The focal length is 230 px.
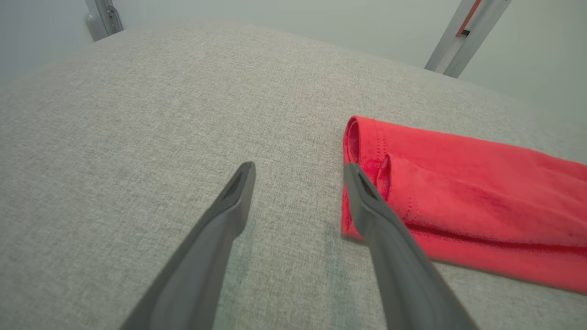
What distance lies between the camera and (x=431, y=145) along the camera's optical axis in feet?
0.530

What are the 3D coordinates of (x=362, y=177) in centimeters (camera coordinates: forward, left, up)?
(9.2, -2.8, -0.8)

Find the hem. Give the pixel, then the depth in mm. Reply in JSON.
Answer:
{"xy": [367, 151], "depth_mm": 150}

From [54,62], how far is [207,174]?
0.240 meters

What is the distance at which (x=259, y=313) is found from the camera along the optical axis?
0.341 feet

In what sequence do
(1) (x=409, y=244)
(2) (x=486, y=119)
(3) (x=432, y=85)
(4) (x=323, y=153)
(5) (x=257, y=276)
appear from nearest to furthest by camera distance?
(1) (x=409, y=244), (5) (x=257, y=276), (4) (x=323, y=153), (2) (x=486, y=119), (3) (x=432, y=85)

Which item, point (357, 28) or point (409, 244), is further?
point (357, 28)

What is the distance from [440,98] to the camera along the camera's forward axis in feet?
0.845

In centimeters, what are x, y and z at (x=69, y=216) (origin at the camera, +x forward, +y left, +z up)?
(11.8, 12.5, -3.3)

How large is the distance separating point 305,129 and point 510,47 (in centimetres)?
68.4

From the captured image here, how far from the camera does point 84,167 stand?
13.7 cm

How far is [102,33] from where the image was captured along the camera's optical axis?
2.033 feet

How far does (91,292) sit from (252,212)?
0.278ft

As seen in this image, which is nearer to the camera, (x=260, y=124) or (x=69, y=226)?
(x=69, y=226)

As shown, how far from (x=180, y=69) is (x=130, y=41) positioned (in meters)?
0.108

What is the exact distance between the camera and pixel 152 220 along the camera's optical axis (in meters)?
0.123

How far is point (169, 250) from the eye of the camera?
11.5 cm

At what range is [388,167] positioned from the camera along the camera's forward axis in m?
0.135
